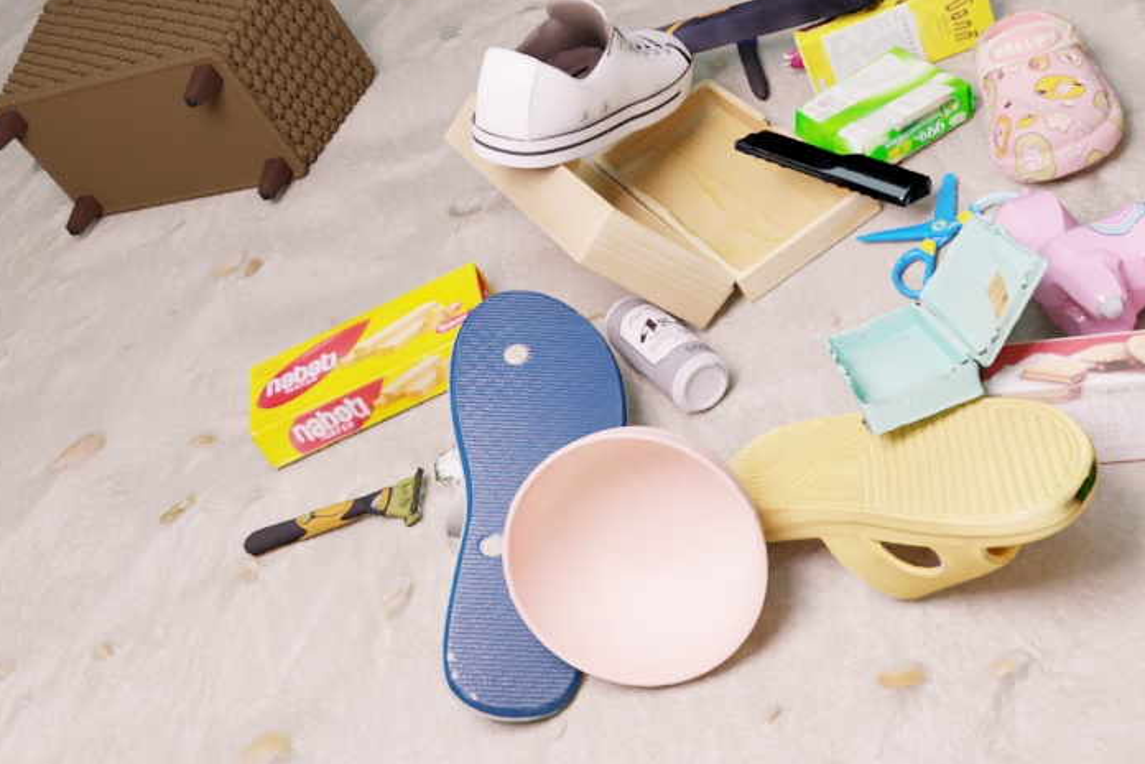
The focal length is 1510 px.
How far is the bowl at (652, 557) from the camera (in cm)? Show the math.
Opposite edges: (501, 557), (767, 557)
Real span across the view ≈ 15.2 cm
Span in pixels = 767 − 501 = 266 px
Distance = focal length × real span / span in pixels = 1510 × 15.2 / 266 = 86.3 cm
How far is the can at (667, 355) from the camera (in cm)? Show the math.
Opposite edges: (612, 306), (721, 401)
Real span across the view ≈ 9.9 cm
Span in pixels = √((721 − 612)² + (401 − 306)²) = 145 px
Distance = focal length × real span / span in pixels = 1510 × 9.9 / 145 = 103.1 cm
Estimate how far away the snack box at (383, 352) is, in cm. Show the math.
Opposite edges: (248, 411), (490, 294)
Real span across the view ≈ 20.5 cm
Span in pixels = √((490 − 248)² + (411 − 294)²) = 269 px
Distance = focal length × real span / span in pixels = 1510 × 20.5 / 269 = 115.1 cm
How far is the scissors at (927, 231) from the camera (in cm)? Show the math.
Opposite edges: (1010, 192), (908, 297)
Real span across the view ≈ 10.1 cm
Span in pixels = √((1010 − 908)² + (297 − 192)²) = 146 px
Distance = focal length × real span / span in pixels = 1510 × 10.1 / 146 = 104.5 cm
